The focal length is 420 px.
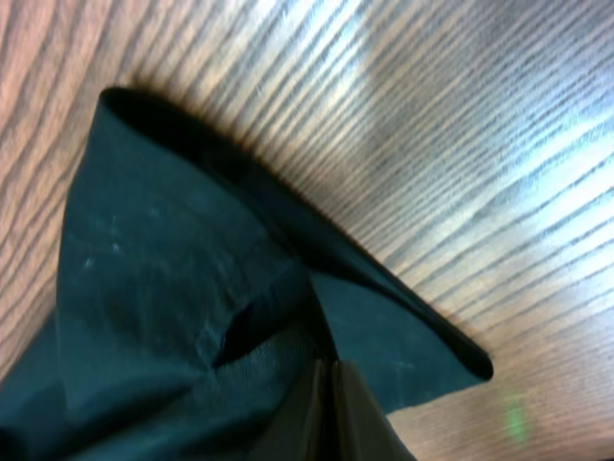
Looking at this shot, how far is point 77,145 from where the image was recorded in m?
0.176

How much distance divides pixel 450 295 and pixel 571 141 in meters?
0.081

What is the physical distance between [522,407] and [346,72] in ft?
0.671

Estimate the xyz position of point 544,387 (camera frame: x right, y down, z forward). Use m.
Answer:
(0.123, 0.081, 0.207)

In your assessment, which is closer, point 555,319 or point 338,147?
point 338,147

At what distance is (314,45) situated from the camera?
128mm

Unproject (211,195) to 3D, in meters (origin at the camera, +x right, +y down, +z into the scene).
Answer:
(-0.037, -0.014, 0.164)

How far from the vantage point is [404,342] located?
199mm

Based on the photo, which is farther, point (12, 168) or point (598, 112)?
point (12, 168)

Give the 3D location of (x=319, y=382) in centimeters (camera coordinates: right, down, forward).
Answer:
(0.2, 2.9, 7.9)

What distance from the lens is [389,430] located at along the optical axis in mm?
62

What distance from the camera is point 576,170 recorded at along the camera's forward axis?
133 millimetres

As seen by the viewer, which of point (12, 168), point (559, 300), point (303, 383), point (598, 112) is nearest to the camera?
point (303, 383)

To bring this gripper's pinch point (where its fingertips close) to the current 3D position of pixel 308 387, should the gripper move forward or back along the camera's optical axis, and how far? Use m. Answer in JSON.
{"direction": "back", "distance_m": 0.019}

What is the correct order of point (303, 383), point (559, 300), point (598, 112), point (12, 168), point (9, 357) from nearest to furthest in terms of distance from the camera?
1. point (303, 383)
2. point (598, 112)
3. point (559, 300)
4. point (12, 168)
5. point (9, 357)

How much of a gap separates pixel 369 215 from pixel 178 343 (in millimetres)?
126

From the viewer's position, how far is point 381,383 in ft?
0.721

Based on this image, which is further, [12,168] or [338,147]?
[12,168]

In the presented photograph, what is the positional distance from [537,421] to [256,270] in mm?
185

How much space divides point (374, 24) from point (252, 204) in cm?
7.8

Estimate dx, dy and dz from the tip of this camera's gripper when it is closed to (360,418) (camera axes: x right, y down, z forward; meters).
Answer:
(0.004, -0.005, -0.031)

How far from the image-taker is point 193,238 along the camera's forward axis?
0.182 metres

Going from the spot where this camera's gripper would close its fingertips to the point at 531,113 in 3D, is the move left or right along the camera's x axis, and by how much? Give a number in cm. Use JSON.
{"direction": "right", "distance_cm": 6.5}

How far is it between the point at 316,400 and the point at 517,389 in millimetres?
188

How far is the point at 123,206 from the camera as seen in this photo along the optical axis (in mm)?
182

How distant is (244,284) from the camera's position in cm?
18.6

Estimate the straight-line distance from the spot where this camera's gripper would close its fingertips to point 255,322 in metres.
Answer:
0.102
